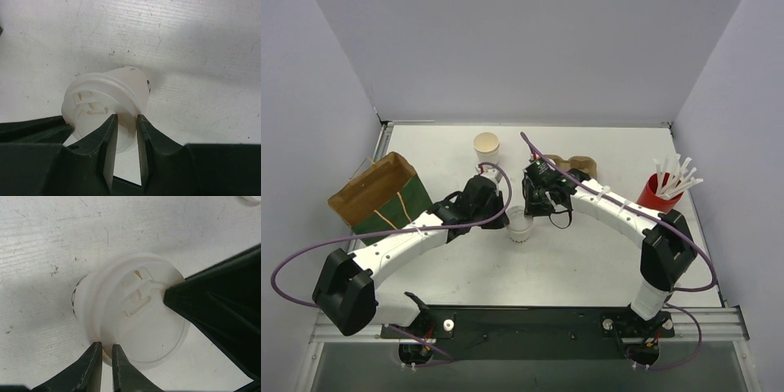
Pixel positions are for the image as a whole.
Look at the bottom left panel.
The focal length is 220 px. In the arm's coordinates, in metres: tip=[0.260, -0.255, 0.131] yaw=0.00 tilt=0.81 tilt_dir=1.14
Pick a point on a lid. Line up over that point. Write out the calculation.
Lid: pixel (132, 305)
Where the gripper would land: (106, 347)
Gap right in the picture: about 0.017 m
Gap up in the picture: about 0.028 m
Picture right, in the arm's axes = (cos(yaw), sin(yaw)) = (cos(0.00), sin(0.00)) = (1.000, 0.000)
Picture up, in the arm's axes = (-sin(yaw), cos(yaw)) = (0.000, 1.000)
Move = gap right * picture right + gap up * picture up = 0.017 * (1.000, 0.000) + 0.028 * (0.000, 1.000) = (0.017, 0.028) m
Target = tip + move = (0.260, -0.255) + (0.017, 0.028) = (0.277, -0.227) m
Distance to move = sqrt(0.017^2 + 0.028^2) = 0.033 m
Lined up already (within 0.02 m)? 0.033 >= 0.02, so no
